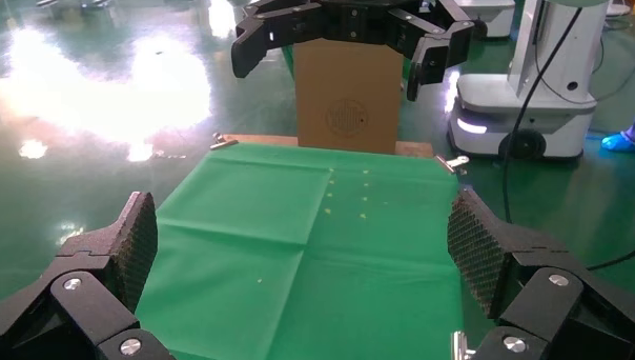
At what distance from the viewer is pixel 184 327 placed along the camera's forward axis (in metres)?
0.703

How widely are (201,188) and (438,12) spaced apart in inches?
31.78

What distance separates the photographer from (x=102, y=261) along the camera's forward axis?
0.113 metres

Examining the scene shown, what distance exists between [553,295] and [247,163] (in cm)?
105.7

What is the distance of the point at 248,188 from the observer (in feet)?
3.439

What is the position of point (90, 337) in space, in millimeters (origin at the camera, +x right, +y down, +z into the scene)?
(-46, 32, 88)

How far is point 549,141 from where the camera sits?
2.141 metres

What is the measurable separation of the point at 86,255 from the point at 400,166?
106.9 cm

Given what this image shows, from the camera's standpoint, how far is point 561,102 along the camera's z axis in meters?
2.056

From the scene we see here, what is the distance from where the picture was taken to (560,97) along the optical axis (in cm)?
207.3

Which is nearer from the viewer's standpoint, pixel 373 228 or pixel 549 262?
pixel 549 262

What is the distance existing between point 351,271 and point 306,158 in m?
0.412

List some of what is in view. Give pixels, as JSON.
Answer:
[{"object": "metal clip", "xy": [456, 163]}]

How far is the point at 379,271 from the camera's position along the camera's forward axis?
33.01 inches

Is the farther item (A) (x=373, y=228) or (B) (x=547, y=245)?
(A) (x=373, y=228)

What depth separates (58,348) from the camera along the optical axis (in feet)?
0.322

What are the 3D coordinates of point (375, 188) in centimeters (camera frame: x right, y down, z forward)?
(13.0, 2.0, 106.3)
